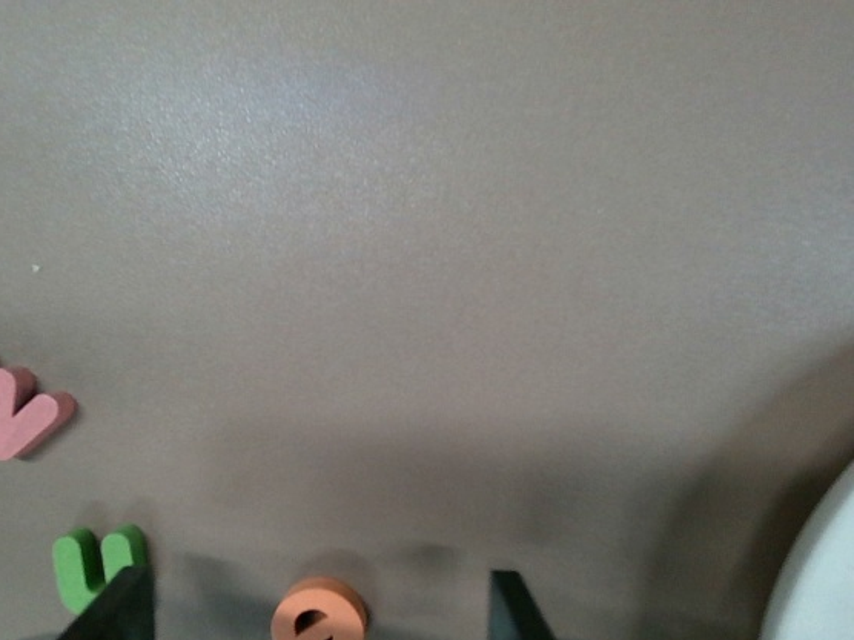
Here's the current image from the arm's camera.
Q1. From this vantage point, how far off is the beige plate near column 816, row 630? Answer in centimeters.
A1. 14.0 centimetres

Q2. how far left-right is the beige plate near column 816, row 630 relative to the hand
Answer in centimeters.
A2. 11.7 centimetres to the right

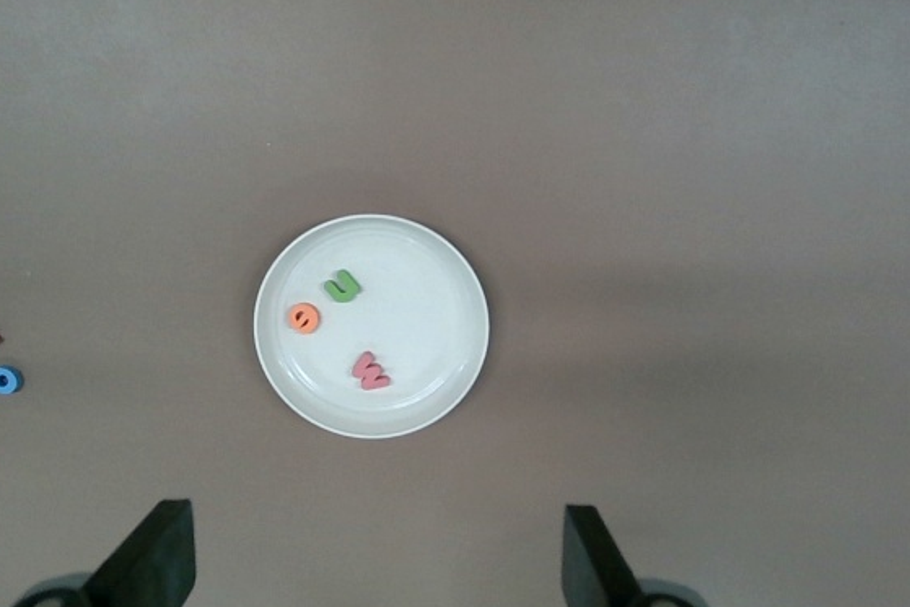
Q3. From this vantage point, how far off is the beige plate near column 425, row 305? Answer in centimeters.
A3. 55.1 centimetres

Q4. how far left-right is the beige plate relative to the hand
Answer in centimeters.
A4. 1.4 centimetres to the right

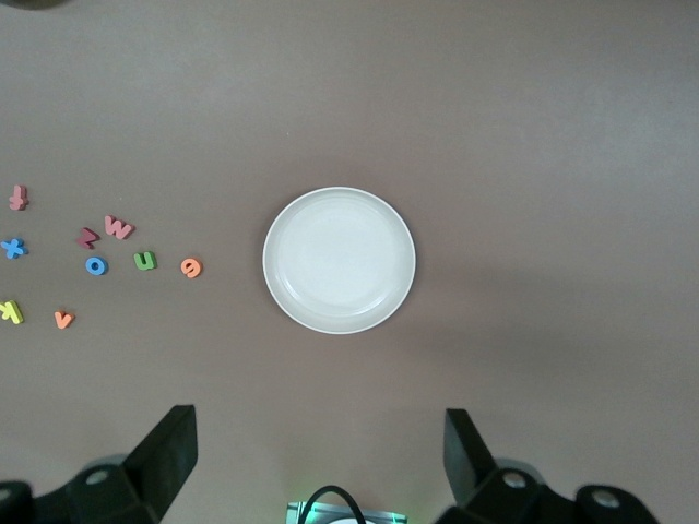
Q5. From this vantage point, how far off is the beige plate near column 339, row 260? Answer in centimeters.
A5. 57.2 centimetres

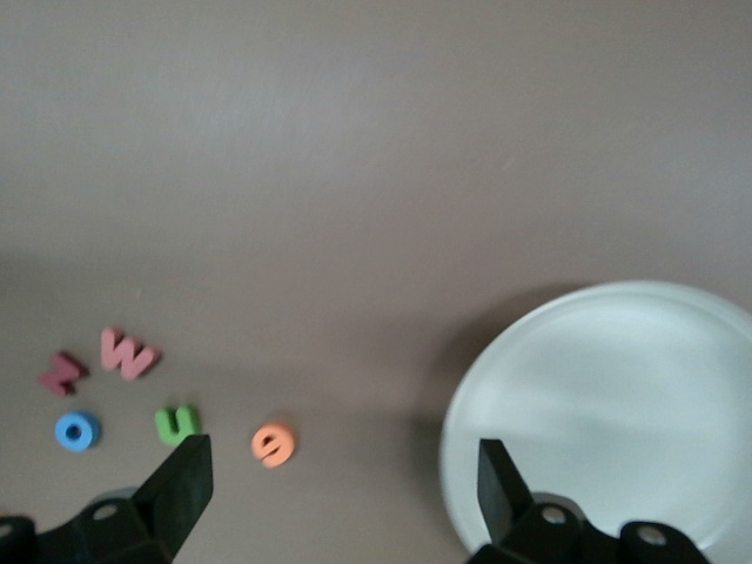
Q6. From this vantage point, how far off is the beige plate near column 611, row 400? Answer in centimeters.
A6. 26.9 centimetres

